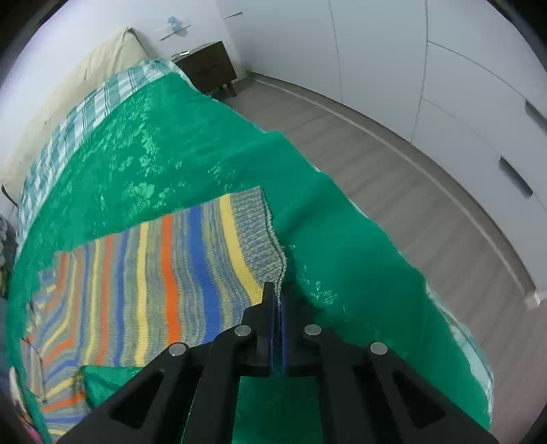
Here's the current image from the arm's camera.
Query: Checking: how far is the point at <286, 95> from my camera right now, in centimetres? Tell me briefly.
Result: Roughly 118.5 cm.
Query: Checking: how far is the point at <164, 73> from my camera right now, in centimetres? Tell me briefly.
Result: Roughly 68.8 cm.
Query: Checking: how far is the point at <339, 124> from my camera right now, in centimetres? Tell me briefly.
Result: Roughly 94.3 cm.
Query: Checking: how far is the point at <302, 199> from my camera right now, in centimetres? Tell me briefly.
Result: Roughly 13.6 cm.
